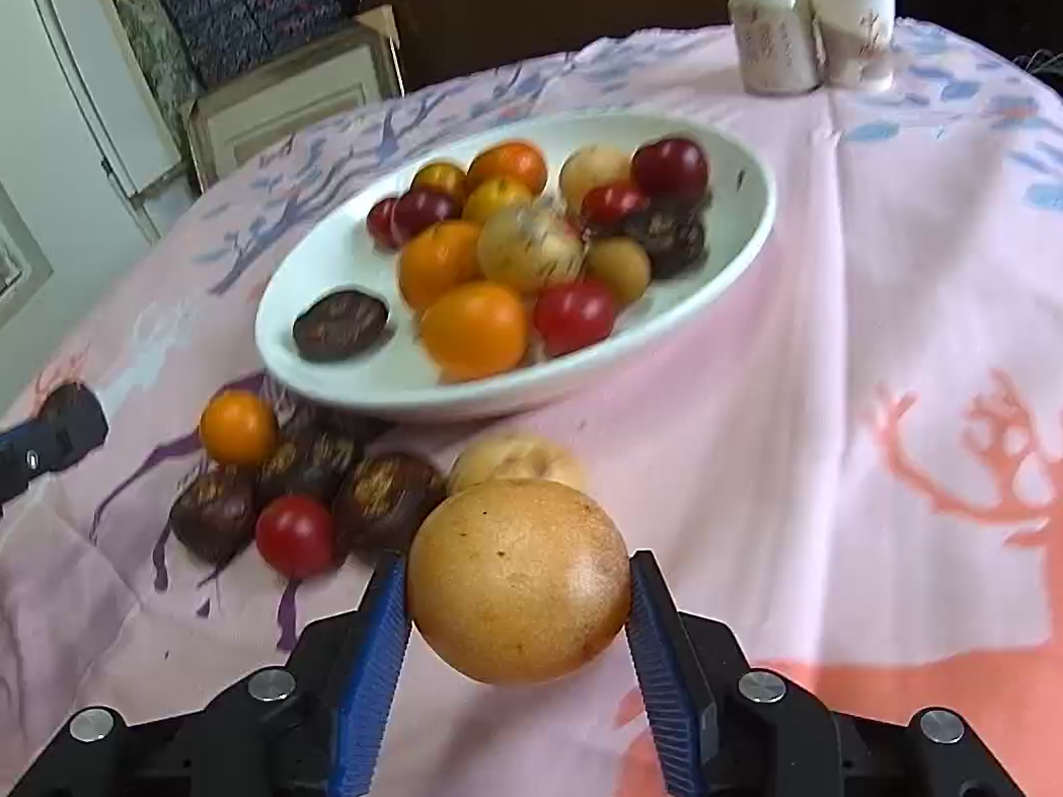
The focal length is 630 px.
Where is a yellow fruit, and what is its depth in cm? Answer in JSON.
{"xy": [518, 568], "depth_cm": 10.7}
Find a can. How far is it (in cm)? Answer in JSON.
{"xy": [771, 18], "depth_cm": 36.0}
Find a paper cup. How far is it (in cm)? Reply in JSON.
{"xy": [850, 5], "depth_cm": 32.6}
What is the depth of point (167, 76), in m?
1.322
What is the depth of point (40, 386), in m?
0.424
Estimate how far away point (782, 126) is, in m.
0.356
